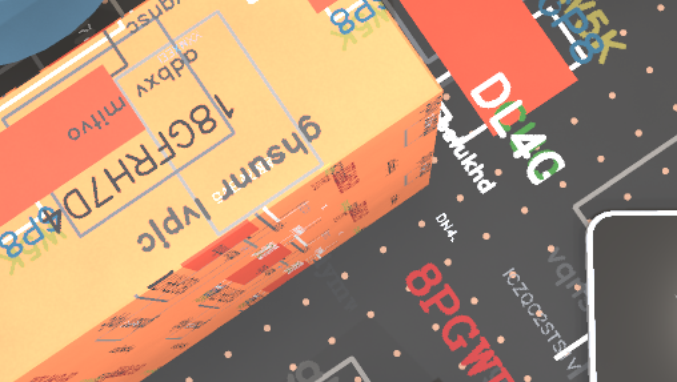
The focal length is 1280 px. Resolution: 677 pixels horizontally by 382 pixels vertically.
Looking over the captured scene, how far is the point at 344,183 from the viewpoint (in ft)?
1.18

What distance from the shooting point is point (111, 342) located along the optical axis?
0.36 metres

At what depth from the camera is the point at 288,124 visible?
0.32 metres

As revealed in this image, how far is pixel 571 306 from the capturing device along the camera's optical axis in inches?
20.16

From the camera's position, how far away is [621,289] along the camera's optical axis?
1.652ft

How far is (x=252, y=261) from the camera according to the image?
39.1 cm

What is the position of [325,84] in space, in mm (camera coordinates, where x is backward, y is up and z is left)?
(-318, 26, 3)

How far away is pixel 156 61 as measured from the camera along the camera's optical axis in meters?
0.32

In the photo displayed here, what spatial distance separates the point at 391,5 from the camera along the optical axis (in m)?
0.53

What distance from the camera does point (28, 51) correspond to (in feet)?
1.69

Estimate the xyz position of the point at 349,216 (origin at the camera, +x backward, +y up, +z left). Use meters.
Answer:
(-0.445, -0.009, -0.004)

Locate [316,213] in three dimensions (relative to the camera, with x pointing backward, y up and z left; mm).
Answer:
(-382, -7, 7)
